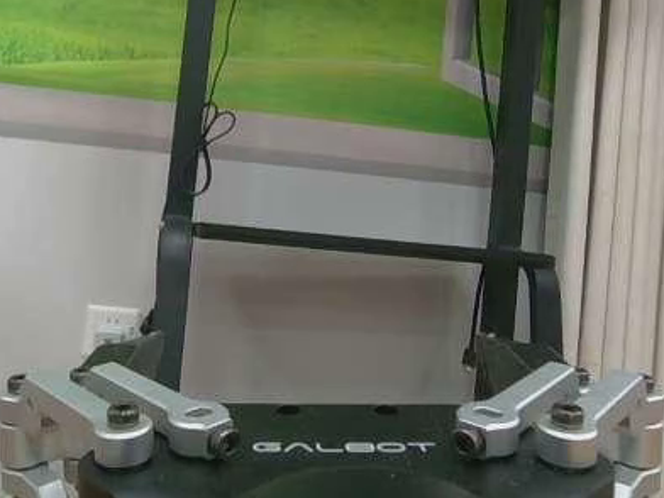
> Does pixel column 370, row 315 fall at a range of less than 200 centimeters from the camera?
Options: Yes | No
Yes
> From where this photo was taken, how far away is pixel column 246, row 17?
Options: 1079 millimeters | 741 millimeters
1079 millimeters
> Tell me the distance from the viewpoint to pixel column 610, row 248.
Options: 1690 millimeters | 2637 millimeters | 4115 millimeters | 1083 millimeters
1083 millimeters
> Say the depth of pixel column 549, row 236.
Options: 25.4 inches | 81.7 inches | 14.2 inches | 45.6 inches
45.6 inches
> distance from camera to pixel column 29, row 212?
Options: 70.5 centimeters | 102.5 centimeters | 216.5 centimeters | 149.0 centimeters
102.5 centimeters
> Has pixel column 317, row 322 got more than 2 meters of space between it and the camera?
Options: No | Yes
No
